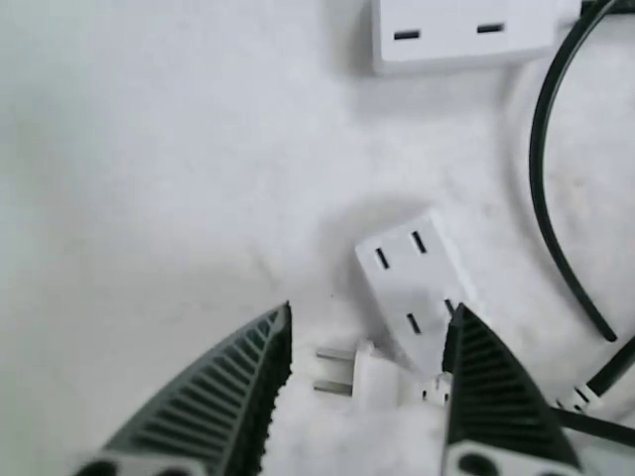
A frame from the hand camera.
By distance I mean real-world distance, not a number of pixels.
A straight line from the spot at pixel <177, 315> to the spot at pixel <67, 22> would be 9 centimeters long.
Measured from the camera, the spot at pixel <177, 315> is 15 centimeters away.
The straight-line distance between the spot at pixel <389, 370> and the spot at pixel <422, 68> is 9 centimeters.
The camera depth at the spot at pixel <389, 370> is 15 centimeters.
Of the two, the spot at pixel <351, 367> and the spot at pixel <67, 22>, the one nearest the camera is the spot at pixel <67, 22>.
